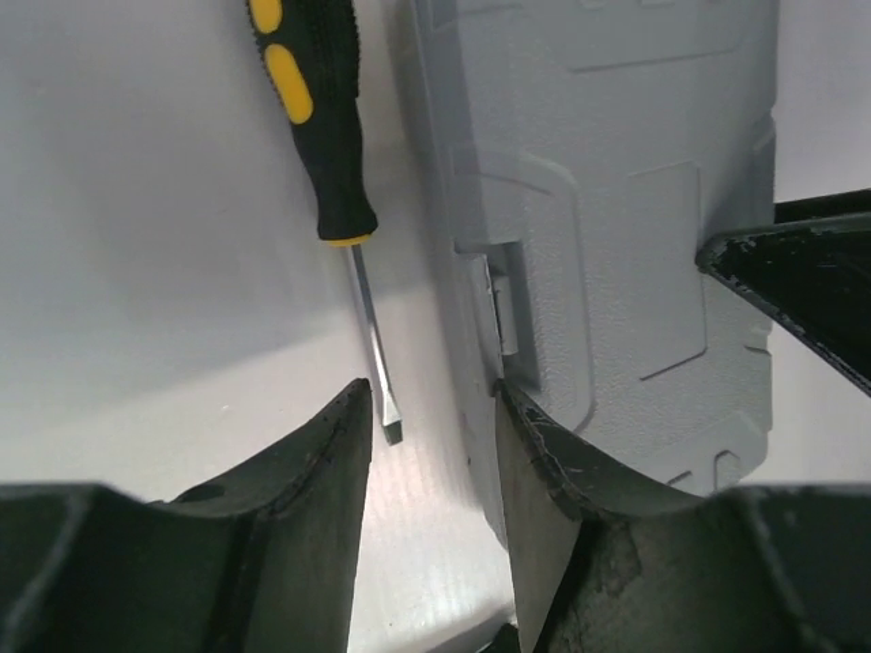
The side of the image the black-and-orange screwdriver at (306, 37) must move toward to reach the grey tool case at (591, 136) is the right.
Along the image's vertical axis, the black-and-orange screwdriver at (306, 37) is displaced from the grey tool case at (591, 136) in this direction: up.
